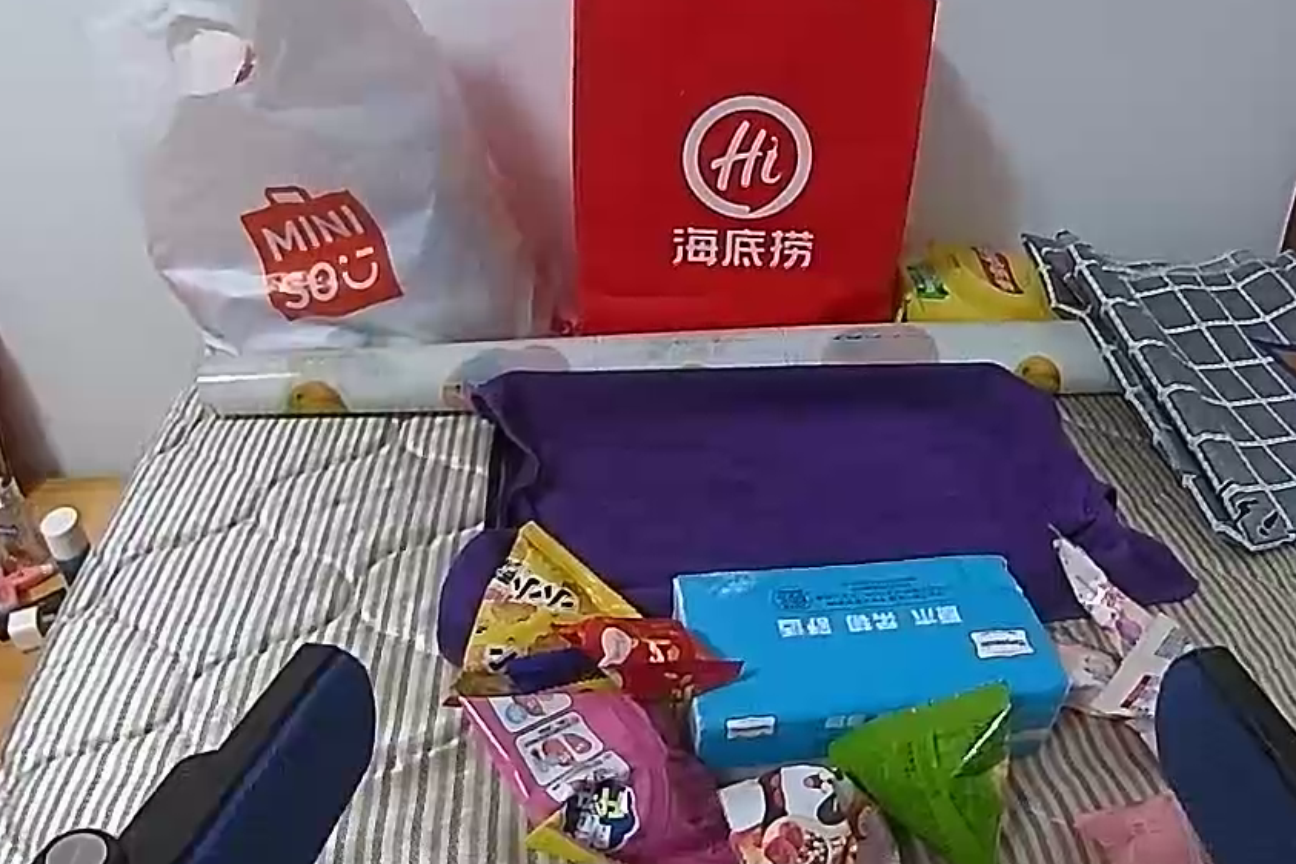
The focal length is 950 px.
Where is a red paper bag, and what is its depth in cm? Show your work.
Position in the image: (747, 148)
Edge pixels: (573, 71), (925, 78)
Size in the image = √((925 - 573)² + (78 - 71)²) = 352 px
Physical size ≈ 22.6 cm
Distance from the camera = focal length × physical size / size in the image = 950 × 22.6 / 352 = 61.0 cm
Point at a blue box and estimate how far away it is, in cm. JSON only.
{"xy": [860, 658], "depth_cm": 36.7}
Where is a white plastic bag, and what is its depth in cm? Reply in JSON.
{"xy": [294, 179], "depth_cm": 51.1}
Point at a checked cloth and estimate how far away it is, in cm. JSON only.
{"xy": [1244, 394], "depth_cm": 63.5}
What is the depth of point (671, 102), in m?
0.582
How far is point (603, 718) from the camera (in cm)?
32.9
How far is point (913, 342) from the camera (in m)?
0.646
